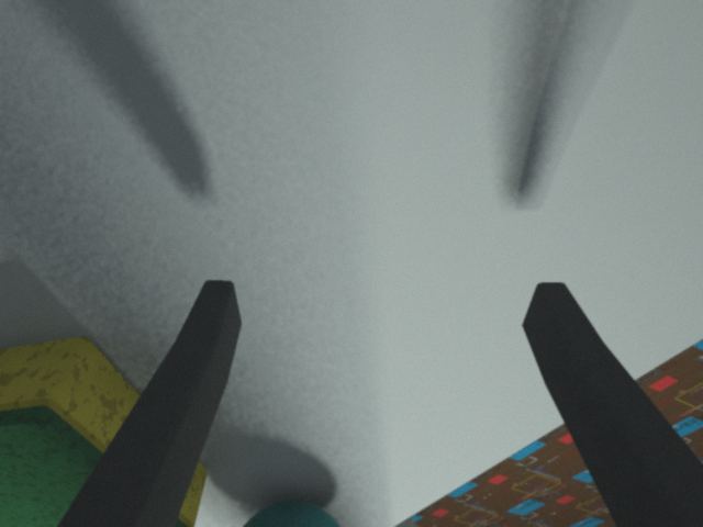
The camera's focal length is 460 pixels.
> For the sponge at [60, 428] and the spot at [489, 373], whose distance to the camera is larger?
spot at [489, 373]
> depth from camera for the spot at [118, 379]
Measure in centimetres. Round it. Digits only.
18
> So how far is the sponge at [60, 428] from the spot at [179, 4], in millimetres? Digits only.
131
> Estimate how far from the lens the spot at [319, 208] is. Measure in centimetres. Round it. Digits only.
13
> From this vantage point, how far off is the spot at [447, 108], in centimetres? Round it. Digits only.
11
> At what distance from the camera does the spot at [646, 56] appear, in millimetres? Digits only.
105
